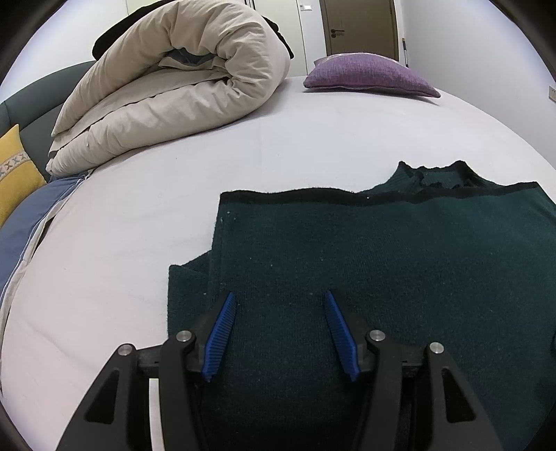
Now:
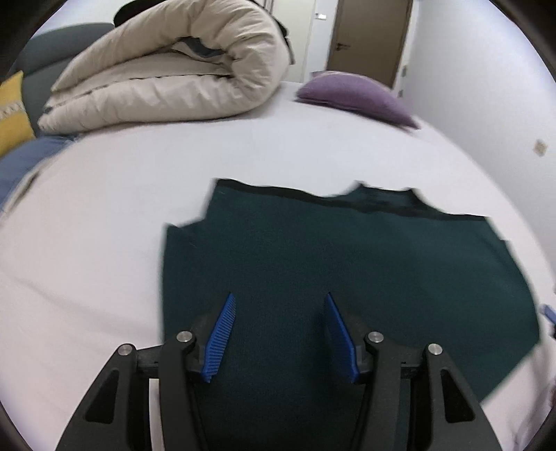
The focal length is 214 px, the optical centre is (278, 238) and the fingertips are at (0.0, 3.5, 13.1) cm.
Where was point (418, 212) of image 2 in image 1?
[473, 190]
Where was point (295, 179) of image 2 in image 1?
[322, 174]
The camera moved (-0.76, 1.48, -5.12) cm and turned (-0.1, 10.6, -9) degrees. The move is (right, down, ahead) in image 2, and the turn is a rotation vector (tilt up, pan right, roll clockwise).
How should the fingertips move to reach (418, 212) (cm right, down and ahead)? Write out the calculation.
Match in image 1: (473, 190)
Lens distortion: too large to triangulate
Depth by eye: about 23.9 cm
Right of the camera: about 18.6 cm
Down from the camera: about -3.5 cm
From the fingertips = (right, down, depth) - fingertips = (18.6, -3.5, 23.9) - (0.0, 3.5, 13.1) = (18.6, -7.0, 10.8) cm
Would the fingertips close on that exact spot? no
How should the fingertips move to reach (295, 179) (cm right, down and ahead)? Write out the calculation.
Match in image 1: (322, 174)
Lens distortion: small
Without the rotation = (322, 174) rotated by (0.1, -10.6, 9) degrees = (291, 180)
Shift in x = 291 - 295 = -4 px, too small to triangulate
Depth by eye: about 28.0 cm
Right of the camera: about 2.2 cm
Down from the camera: about -8.0 cm
From the fingertips = (right, down, depth) - fingertips = (2.2, -8.0, 28.0) - (0.0, 3.5, 13.1) = (2.2, -11.5, 14.9) cm
Would the fingertips close on that exact spot? no
